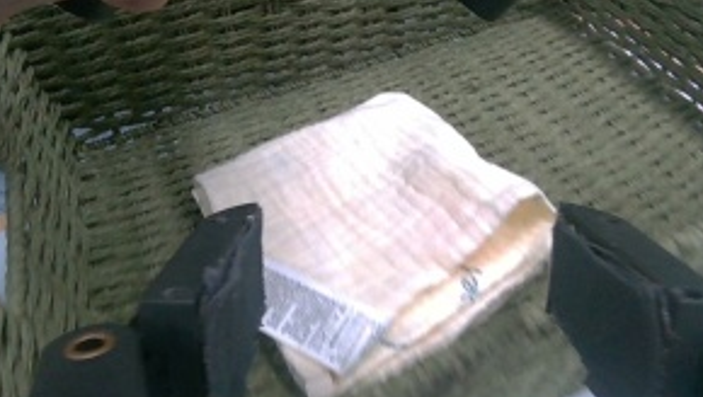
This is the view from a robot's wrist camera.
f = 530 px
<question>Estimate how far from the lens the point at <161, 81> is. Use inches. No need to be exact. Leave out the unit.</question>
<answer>12</answer>
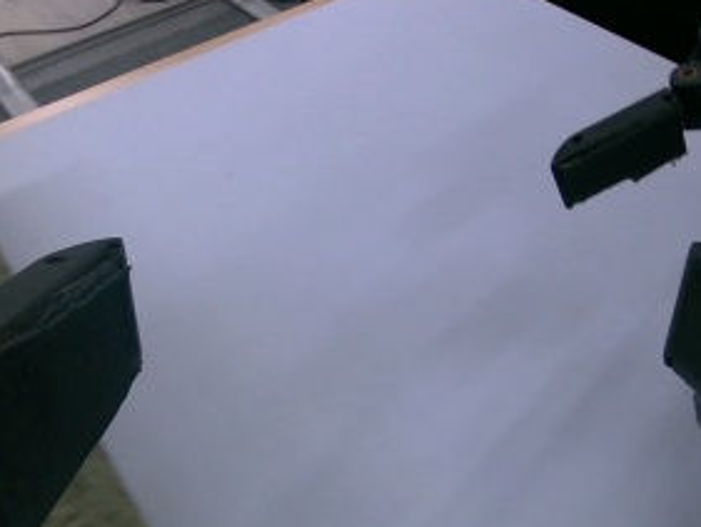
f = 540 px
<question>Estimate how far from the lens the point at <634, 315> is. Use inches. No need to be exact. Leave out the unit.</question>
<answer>11</answer>
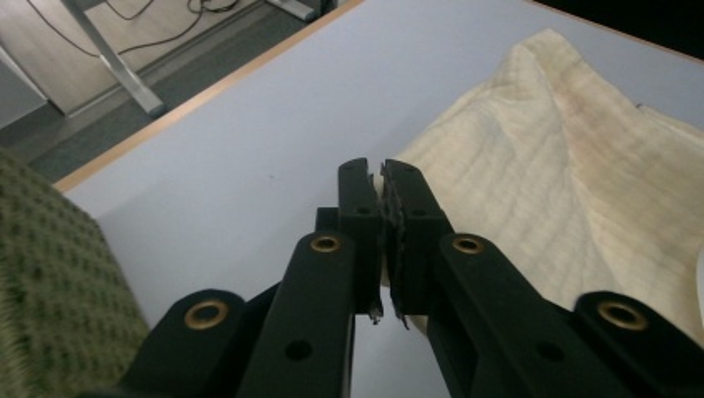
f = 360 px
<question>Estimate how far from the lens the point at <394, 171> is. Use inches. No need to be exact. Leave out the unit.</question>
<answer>4</answer>
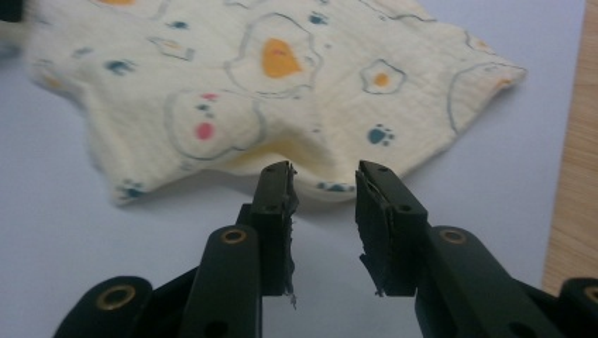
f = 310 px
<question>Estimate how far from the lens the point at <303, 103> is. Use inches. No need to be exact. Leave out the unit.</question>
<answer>7</answer>
